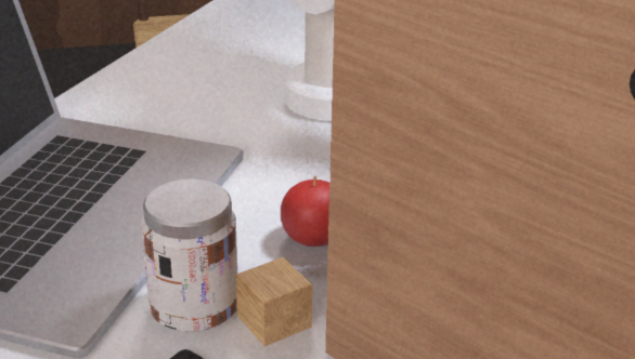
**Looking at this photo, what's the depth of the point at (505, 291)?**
0.586 m.

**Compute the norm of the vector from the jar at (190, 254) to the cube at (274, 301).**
0.077 m.

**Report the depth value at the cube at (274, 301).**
0.734 m.

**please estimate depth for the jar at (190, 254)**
0.719 m.

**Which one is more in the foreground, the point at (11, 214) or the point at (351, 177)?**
The point at (351, 177).

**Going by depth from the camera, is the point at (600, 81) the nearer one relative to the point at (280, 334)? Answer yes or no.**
Yes.

